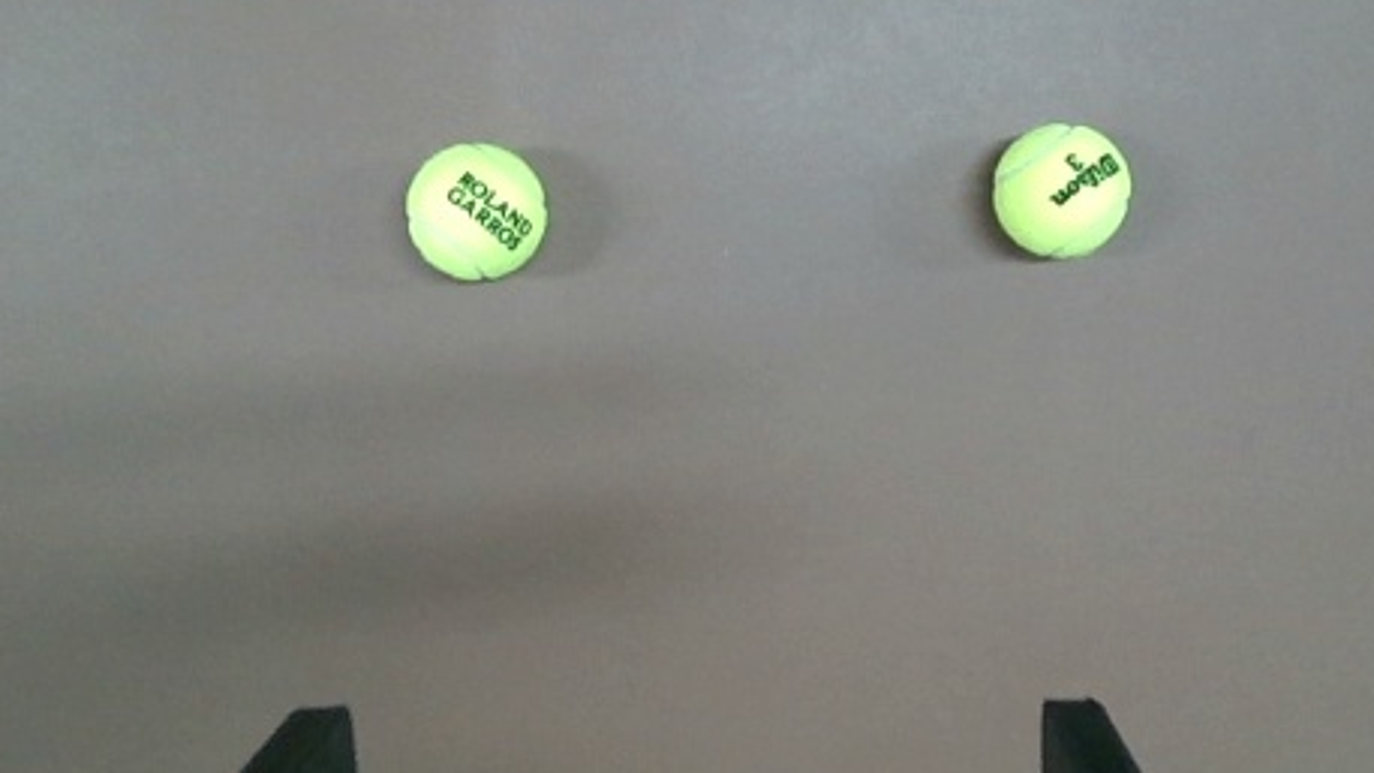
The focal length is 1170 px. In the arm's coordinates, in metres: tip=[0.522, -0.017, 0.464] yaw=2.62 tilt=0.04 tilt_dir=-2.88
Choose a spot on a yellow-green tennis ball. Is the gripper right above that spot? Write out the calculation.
Yellow-green tennis ball: pixel (479, 212)
Where the gripper would land: (726, 331)
Offset right in the image ≈ -0.117 m
Offset up in the image ≈ 0.067 m
Image right, in the arm's axes = (cos(yaw), sin(yaw)) = (cos(2.62), sin(2.62)) = (-0.867, 0.498)
Image up, in the arm's axes = (-sin(yaw), cos(yaw)) = (-0.498, -0.867)
Move = offset right × image right + offset up × image up = -0.117 × (-0.867, 0.498) + 0.067 × (-0.498, -0.867) = (0.068, -0.116) m
Target = tip + move = (0.522, -0.017) + (0.068, -0.116) = (0.590, -0.133) m
Distance to move = √(0.068² + (-0.116)²) = 0.134 m
Lined up (within 0.02 m)? 0.134 ≥ 0.02, so no
